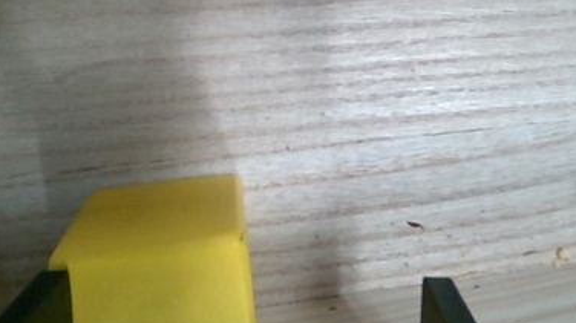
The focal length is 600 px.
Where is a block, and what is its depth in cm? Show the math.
Location: (163, 303)
Opposite edges: (72, 313), (253, 289)
Size in pixels = √((253 − 72)² + (313 − 289)²) = 183 px
True size ≈ 4.5 cm
Depth = focal length × true size ÷ size in pixels = 600 × 4.5 ÷ 183 = 14.8 cm
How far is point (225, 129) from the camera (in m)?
0.196
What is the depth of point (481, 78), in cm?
20.4
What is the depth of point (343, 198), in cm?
20.4
